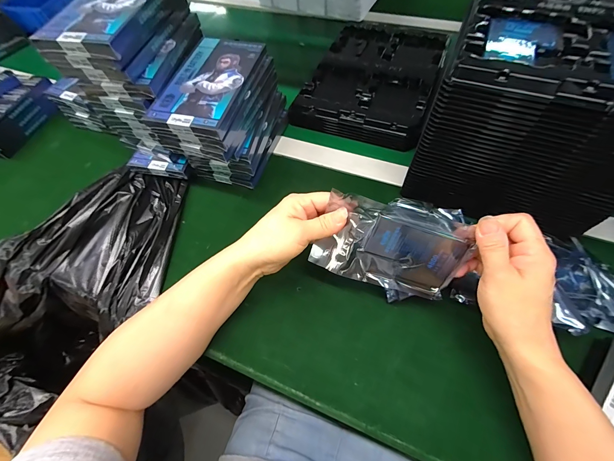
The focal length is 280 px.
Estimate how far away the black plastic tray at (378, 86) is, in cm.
51.4
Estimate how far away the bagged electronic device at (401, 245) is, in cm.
28.9
